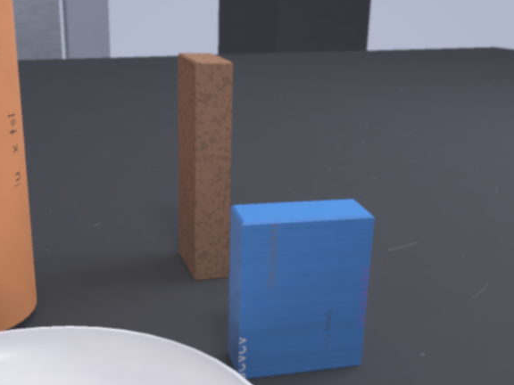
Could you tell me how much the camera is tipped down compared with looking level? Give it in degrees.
18
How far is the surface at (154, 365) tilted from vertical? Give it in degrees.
51
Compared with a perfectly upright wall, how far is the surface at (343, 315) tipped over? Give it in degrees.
0
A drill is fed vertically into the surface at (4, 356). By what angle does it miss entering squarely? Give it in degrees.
42
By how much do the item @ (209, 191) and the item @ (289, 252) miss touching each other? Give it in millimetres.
63
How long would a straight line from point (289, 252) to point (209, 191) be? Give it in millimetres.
83
